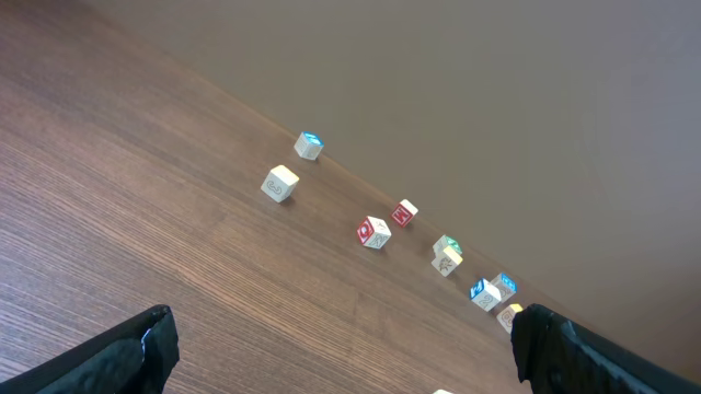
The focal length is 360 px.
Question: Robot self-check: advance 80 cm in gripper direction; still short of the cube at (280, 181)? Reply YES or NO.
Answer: NO

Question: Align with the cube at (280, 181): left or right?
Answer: Hmm, left.

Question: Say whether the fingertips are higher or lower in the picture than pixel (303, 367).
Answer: In the picture, the fingertips appear higher than pixel (303, 367).

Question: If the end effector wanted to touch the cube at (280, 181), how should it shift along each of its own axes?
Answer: Move the gripper 8.5 cm left, 9.6 cm down and 31.7 cm forward.

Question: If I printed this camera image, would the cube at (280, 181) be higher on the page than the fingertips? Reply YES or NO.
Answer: YES.

